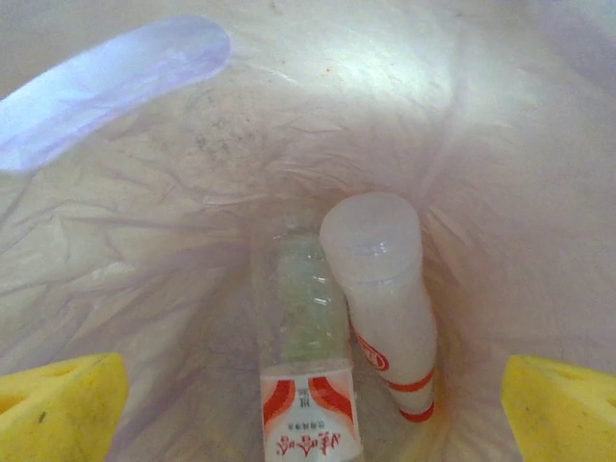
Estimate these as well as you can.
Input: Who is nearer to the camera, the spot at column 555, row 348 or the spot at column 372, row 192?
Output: The spot at column 555, row 348, by the look of it.
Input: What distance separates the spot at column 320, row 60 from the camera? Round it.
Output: The depth is 14 centimeters.
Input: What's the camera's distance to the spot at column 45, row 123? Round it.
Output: I'd say 11 centimeters.
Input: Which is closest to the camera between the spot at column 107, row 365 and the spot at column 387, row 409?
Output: Looks like the spot at column 107, row 365.
